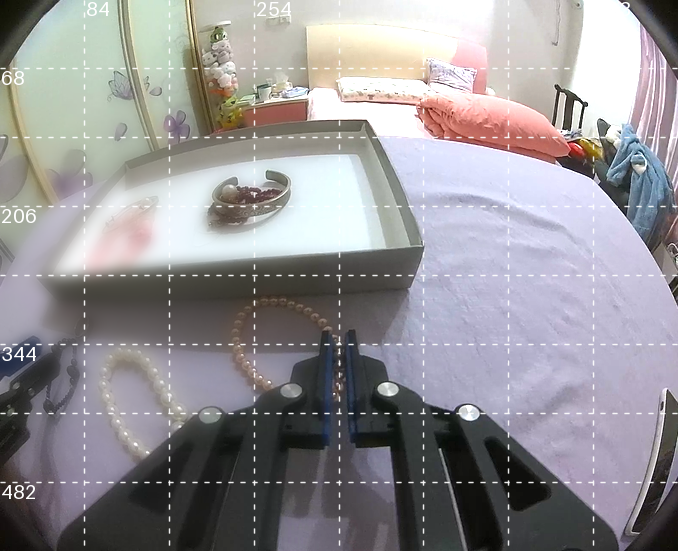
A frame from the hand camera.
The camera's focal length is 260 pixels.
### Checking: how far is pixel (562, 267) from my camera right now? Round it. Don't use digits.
Sixteen centimetres.

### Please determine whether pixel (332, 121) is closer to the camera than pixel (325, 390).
No.

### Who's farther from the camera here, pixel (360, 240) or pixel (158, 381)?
Pixel (360, 240).

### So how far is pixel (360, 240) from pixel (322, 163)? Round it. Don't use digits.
Twelve centimetres.

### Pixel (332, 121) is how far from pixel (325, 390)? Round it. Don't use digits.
Twenty-seven centimetres.

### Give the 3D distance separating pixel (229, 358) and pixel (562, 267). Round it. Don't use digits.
Twenty-five centimetres.

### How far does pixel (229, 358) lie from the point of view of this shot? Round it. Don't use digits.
Twelve centimetres.

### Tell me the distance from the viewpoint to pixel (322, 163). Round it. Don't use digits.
Twenty-five centimetres.

